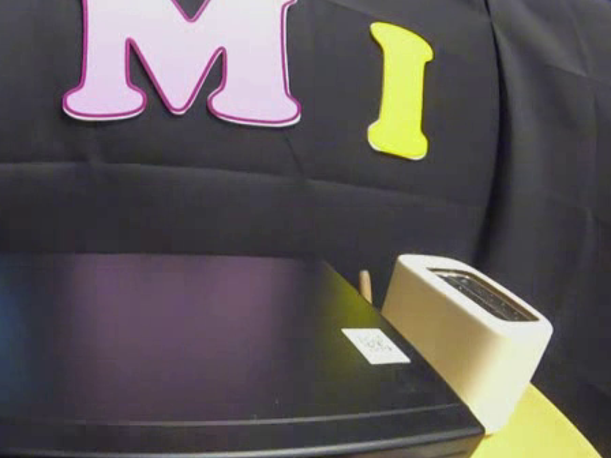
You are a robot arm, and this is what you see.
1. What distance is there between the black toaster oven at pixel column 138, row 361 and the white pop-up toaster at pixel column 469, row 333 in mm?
373 mm.
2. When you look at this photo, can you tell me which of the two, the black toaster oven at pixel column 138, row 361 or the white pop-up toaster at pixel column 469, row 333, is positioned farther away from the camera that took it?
The white pop-up toaster.
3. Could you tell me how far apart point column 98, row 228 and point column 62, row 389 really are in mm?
513 mm.
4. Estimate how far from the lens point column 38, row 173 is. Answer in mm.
557 mm.
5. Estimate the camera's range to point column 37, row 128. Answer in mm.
544 mm.
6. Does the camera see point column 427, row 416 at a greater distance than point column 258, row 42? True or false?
False.
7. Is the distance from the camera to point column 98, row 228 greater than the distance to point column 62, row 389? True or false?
True.
